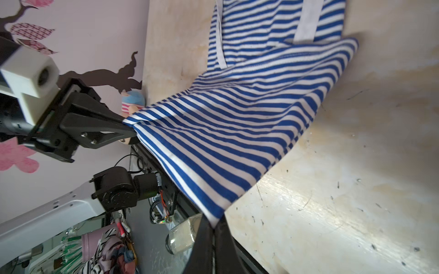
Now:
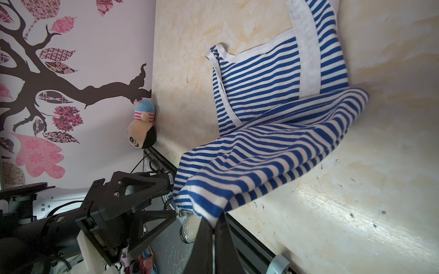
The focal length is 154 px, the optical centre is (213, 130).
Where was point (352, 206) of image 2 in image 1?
[375, 237]
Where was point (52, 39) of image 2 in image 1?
[27, 13]
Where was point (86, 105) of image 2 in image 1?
hidden
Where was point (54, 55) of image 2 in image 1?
[29, 32]
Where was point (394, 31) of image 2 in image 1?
out of view
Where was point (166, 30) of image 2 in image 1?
[161, 15]
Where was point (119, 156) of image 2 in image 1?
[103, 150]
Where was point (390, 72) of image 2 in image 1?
out of view
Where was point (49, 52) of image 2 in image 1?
[23, 27]
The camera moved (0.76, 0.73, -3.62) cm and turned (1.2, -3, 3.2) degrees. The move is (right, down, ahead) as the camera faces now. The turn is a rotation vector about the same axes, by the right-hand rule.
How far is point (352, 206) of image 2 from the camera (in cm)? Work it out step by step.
Same point in image 1: (375, 237)
Lens distortion: small, but non-square pixels can throw off triangulation
Depth by eye ≈ 16.3 cm
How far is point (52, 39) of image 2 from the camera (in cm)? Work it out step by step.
Same point in image 1: (27, 13)
Lens distortion: small, but non-square pixels can throw off triangulation
Depth by eye ≈ 49.0 cm
